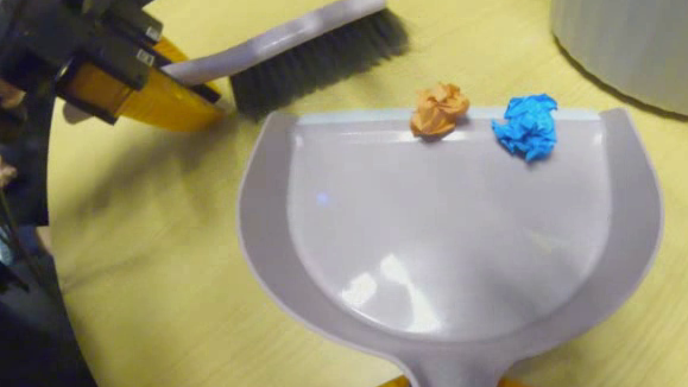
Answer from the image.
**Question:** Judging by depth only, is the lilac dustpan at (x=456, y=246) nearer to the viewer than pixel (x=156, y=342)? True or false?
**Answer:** true

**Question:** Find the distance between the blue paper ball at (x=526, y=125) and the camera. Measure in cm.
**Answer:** Around 18.5 centimeters.

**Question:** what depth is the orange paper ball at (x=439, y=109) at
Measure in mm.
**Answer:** The orange paper ball at (x=439, y=109) sits about 201 millimeters away.

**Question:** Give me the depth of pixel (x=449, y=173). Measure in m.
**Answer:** 0.205 meters from the camera.

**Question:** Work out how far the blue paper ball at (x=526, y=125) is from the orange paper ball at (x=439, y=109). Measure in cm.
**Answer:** Best guess: 4.7 centimeters.

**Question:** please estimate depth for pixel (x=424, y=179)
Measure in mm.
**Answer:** Maybe 207 millimeters.

